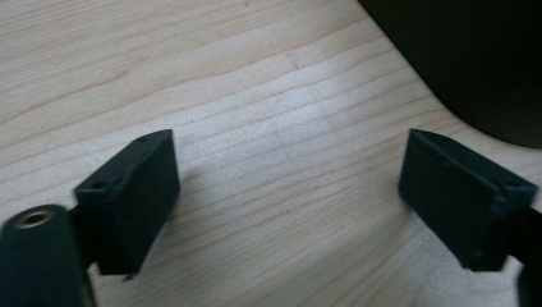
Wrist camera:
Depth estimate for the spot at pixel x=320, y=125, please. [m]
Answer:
0.111
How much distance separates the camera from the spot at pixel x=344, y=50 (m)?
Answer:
0.127
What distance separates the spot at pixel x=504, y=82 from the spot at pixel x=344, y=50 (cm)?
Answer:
6.2
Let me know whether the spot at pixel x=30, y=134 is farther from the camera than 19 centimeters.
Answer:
no
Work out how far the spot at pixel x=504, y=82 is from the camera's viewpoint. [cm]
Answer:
9.0
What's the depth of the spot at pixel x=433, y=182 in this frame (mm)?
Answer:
76
